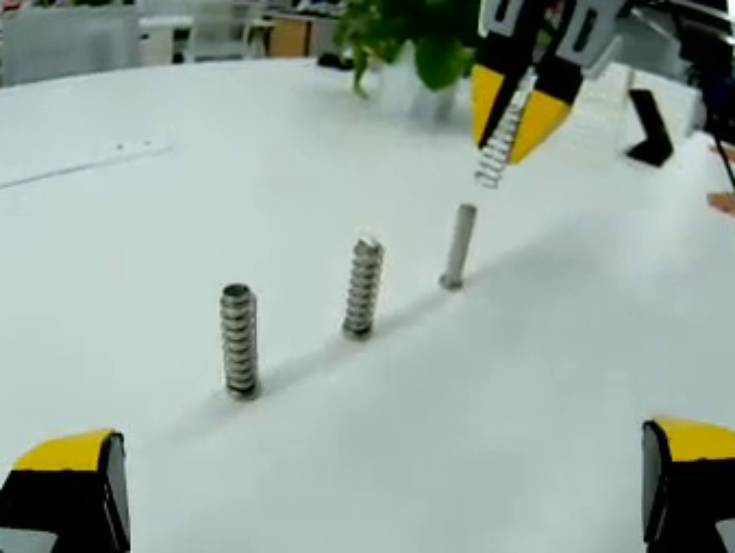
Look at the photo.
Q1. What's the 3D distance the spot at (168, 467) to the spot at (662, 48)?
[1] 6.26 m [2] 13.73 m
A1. [1] 6.26 m

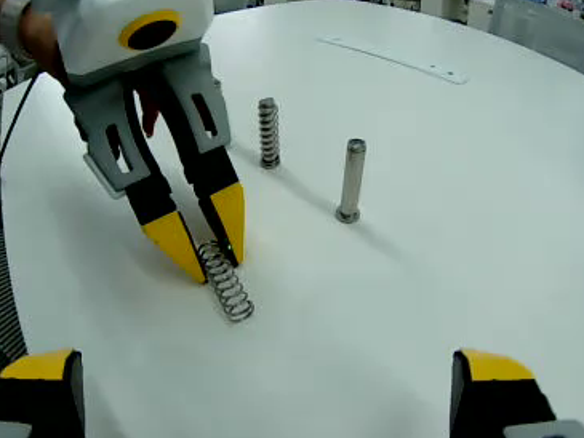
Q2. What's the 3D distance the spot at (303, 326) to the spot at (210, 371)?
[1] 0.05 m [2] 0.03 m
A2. [1] 0.05 m

